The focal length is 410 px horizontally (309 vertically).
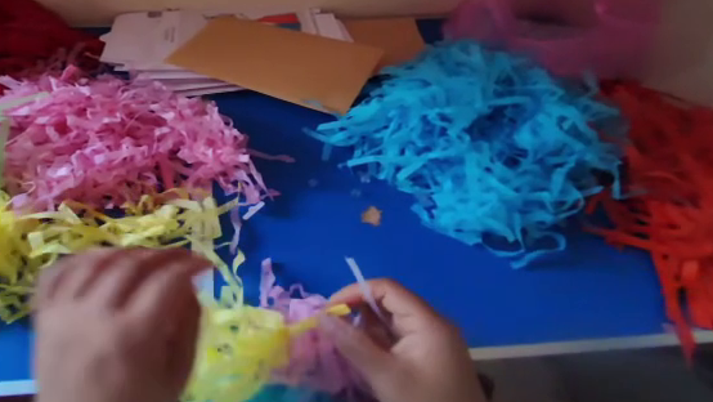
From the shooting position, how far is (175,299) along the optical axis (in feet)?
0.741

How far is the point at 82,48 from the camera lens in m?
0.453

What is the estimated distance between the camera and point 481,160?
1.478 feet

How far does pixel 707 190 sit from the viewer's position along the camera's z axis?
0.498m

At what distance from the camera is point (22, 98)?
347 mm

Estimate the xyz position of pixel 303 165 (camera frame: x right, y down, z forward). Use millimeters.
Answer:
(-62, -54, 474)

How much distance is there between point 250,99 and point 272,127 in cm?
6.0

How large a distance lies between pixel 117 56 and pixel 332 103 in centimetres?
30.8

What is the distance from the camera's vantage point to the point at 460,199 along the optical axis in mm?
452

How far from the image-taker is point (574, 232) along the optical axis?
49.6 centimetres

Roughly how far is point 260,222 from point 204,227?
0.193ft

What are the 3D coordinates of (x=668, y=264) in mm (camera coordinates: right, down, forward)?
(290, 67, 511)

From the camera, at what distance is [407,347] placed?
292 mm

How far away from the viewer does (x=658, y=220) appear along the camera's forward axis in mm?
509

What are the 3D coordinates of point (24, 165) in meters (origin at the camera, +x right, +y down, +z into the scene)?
(-0.335, -0.039, 0.353)

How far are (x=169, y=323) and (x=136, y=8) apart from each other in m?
0.597
